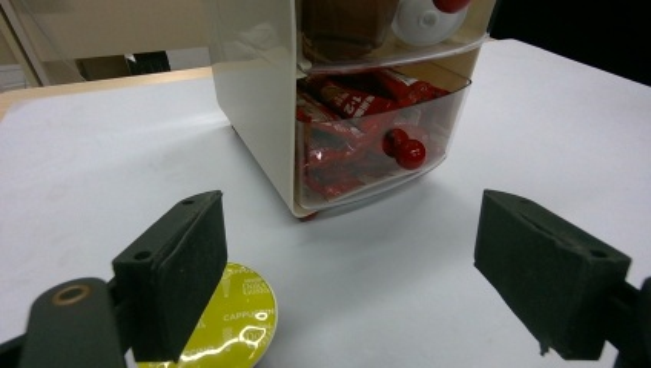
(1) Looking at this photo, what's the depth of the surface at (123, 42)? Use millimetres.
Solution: The surface at (123, 42) sits about 1344mm away.
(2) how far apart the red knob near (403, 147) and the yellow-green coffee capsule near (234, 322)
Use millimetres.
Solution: roughly 122mm
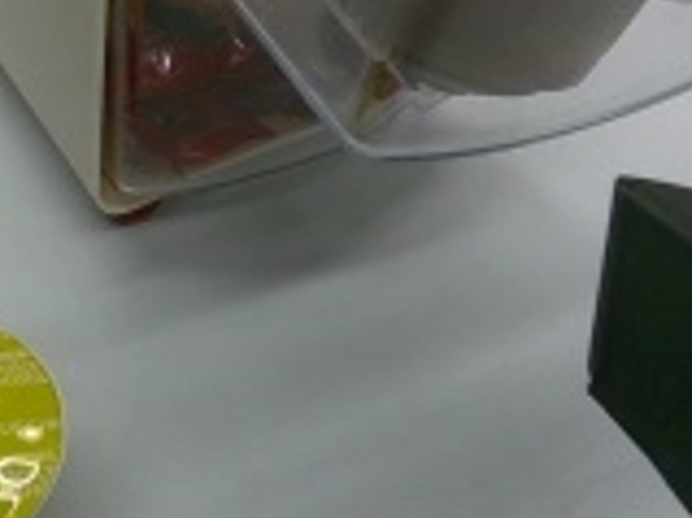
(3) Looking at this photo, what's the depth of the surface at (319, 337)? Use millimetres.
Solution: The surface at (319, 337) sits about 231mm away.
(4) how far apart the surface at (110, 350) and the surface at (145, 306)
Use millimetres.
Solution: roughly 16mm
